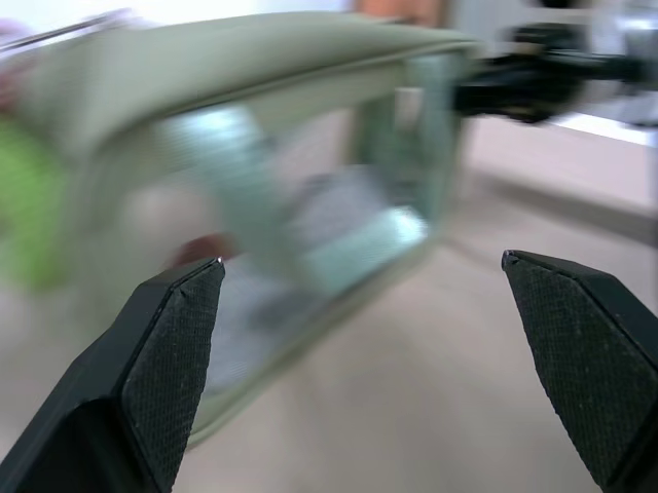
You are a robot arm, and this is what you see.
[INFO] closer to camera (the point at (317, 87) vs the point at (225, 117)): the point at (225, 117)
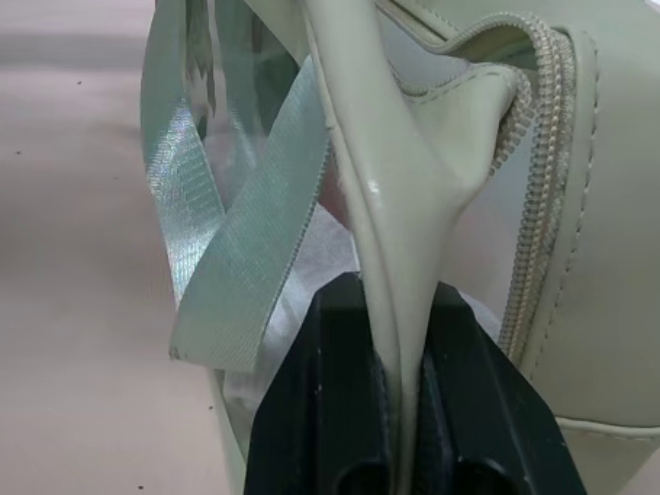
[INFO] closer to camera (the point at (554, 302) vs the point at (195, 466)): the point at (554, 302)
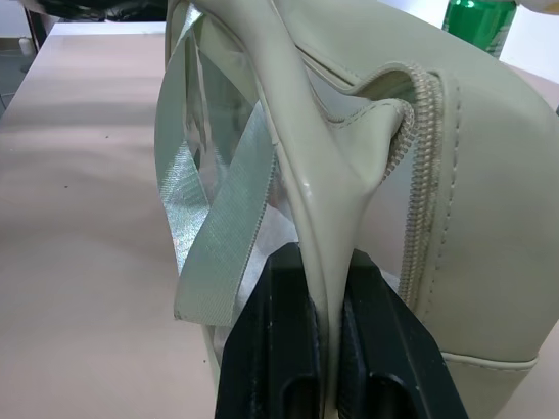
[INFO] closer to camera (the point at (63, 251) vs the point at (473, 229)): the point at (473, 229)
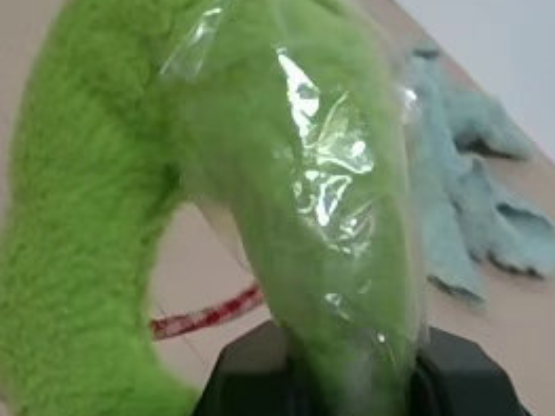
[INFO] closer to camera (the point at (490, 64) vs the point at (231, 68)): the point at (231, 68)
